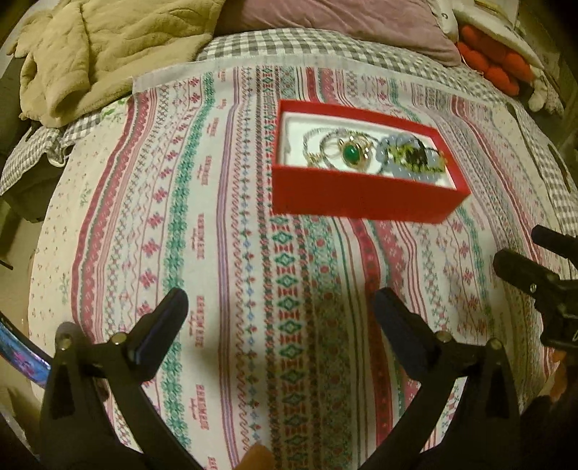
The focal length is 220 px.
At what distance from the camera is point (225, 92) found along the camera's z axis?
0.290 meters

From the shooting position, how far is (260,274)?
0.168 meters

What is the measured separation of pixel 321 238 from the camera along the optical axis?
18.2cm

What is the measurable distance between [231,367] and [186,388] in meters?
0.042

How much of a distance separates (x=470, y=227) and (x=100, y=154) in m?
0.538

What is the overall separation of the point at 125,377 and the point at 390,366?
0.173m

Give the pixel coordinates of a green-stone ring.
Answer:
(352, 154)

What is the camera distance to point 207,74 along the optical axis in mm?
275

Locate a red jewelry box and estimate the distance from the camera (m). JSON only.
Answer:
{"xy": [361, 197], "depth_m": 0.167}

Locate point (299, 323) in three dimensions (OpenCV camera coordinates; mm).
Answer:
(15, 69, 152)

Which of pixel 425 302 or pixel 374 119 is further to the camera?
pixel 374 119

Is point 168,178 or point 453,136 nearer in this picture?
point 168,178

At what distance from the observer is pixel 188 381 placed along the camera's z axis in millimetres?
128

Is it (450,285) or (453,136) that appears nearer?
(450,285)

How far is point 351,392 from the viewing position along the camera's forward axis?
4.91 inches

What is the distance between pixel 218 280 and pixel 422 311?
0.573 feet

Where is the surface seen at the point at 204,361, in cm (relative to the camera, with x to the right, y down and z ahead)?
(-5.6, 9.9, 13.7)

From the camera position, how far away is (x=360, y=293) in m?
0.162

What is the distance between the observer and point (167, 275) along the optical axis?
16.6cm
